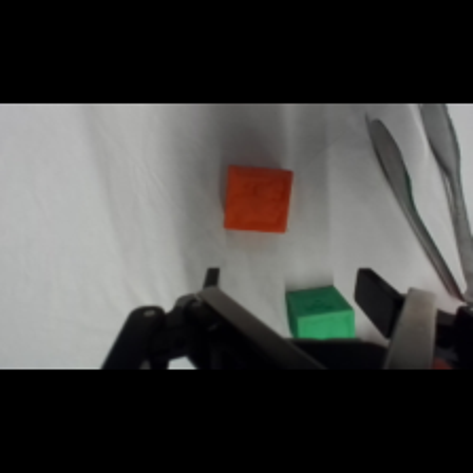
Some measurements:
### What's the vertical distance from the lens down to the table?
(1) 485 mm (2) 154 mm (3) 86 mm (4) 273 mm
(4)

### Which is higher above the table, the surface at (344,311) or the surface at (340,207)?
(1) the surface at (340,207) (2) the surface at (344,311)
(2)

